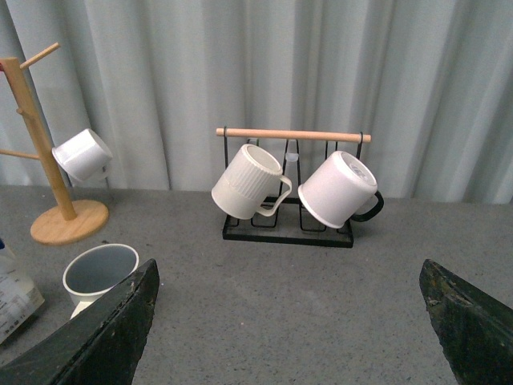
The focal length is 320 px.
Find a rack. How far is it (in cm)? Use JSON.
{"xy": [70, 222], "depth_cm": 58.1}
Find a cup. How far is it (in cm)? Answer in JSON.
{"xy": [250, 176], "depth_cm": 47.2}
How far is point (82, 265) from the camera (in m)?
0.377
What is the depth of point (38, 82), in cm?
57.4
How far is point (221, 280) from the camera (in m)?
0.475
